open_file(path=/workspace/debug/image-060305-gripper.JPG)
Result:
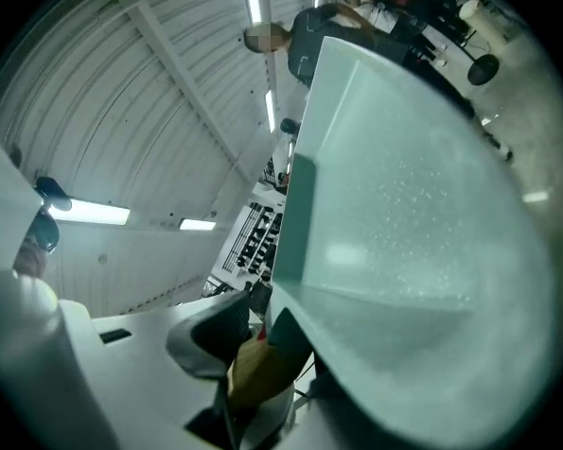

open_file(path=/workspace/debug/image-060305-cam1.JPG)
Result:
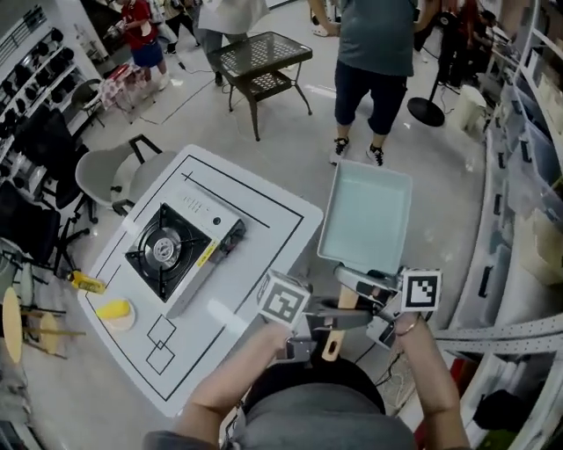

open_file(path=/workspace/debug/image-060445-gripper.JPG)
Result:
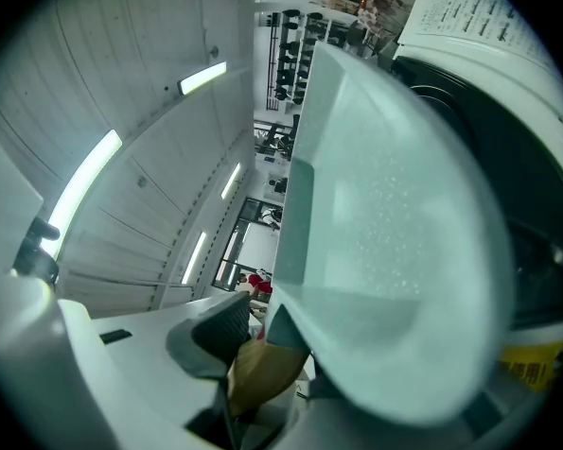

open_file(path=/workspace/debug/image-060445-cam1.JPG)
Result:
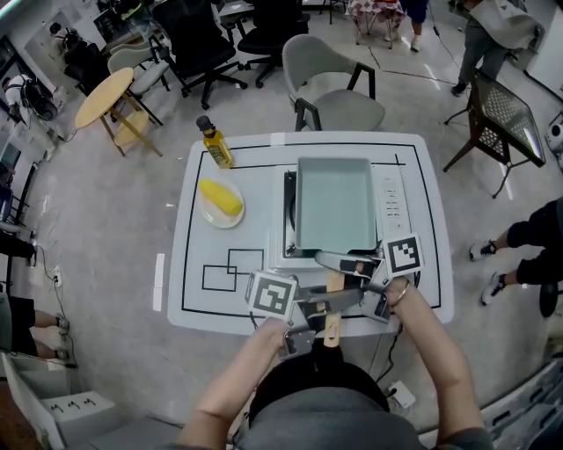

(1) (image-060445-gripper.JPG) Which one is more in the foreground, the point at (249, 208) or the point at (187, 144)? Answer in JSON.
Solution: {"result": "point at (187, 144)"}
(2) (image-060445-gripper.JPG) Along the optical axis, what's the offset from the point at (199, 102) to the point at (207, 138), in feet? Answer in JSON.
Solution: {"result_ft": 2.1}
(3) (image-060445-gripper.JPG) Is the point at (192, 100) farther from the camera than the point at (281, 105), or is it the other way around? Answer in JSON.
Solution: {"result": "point at (281, 105)"}
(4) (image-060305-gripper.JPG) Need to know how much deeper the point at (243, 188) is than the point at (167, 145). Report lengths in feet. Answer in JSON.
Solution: {"result_ft": 9.5}
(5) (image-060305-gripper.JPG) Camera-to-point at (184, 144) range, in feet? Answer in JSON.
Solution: {"result_ft": 5.5}
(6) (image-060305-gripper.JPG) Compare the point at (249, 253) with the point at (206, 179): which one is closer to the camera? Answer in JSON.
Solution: {"result": "point at (206, 179)"}
